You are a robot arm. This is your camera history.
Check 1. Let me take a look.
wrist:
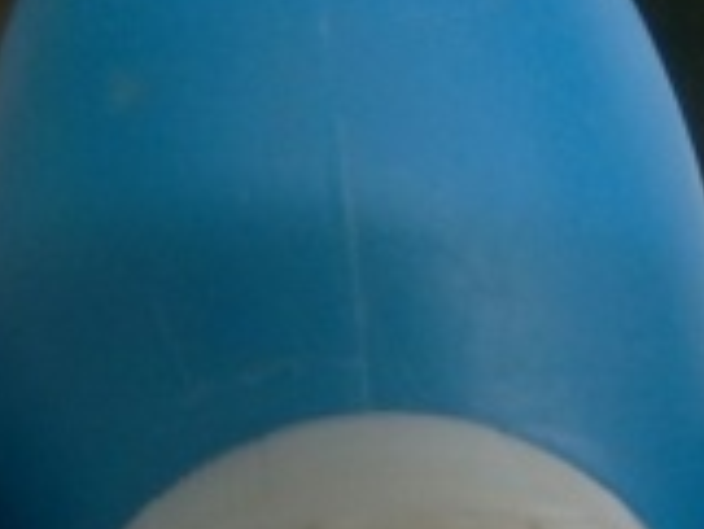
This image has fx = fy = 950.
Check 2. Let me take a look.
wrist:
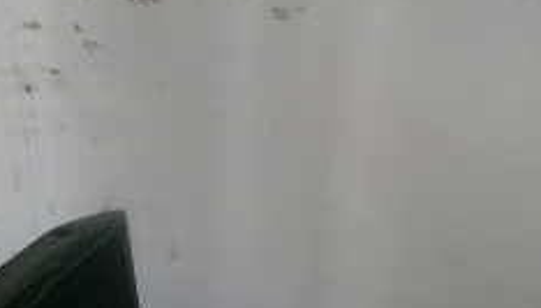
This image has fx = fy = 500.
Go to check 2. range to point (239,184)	27.9 centimetres
